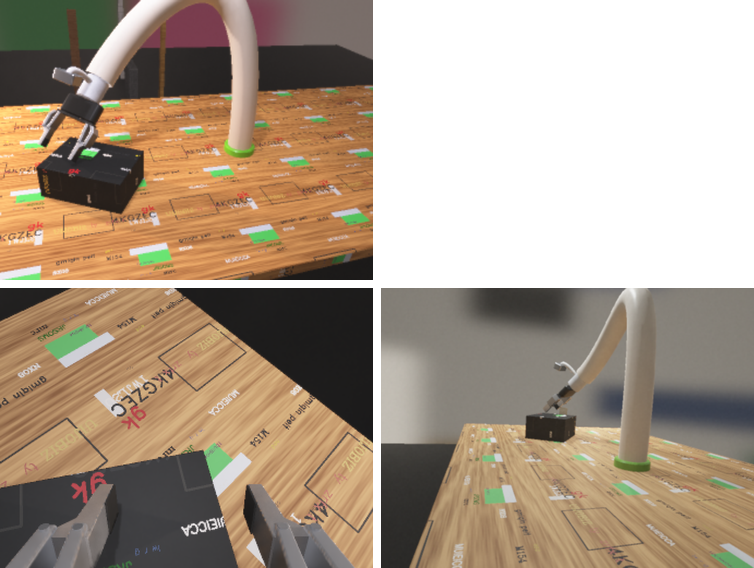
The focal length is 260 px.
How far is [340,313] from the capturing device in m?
1.998

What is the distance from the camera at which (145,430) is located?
0.293m

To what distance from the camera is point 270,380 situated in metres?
0.349

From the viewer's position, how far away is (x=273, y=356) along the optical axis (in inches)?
67.23

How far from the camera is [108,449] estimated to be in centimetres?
27.6

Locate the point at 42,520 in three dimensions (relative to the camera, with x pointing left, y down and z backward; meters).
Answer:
(0.092, 0.060, -0.159)

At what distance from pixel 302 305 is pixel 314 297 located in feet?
0.526

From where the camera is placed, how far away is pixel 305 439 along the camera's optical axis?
31.0 centimetres

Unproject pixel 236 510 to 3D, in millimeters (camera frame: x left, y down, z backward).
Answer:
(-52, 87, -258)

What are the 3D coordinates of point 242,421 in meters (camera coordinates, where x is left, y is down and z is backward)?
(-0.068, -0.006, -0.313)

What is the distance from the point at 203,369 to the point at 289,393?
0.383 ft

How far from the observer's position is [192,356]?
1.161 ft

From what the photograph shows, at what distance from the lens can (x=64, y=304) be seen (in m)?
0.374

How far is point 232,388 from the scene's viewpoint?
1.101 ft
